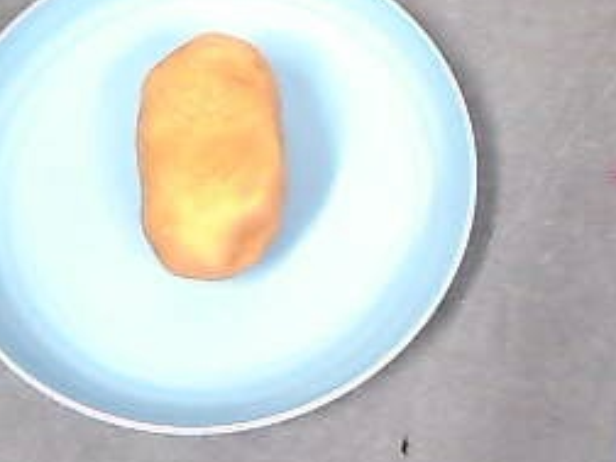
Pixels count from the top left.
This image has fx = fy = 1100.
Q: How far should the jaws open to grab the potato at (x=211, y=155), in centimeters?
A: 5 cm.
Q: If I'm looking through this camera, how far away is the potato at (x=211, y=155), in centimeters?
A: 37 cm.
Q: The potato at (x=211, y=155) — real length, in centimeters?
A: 9 cm.
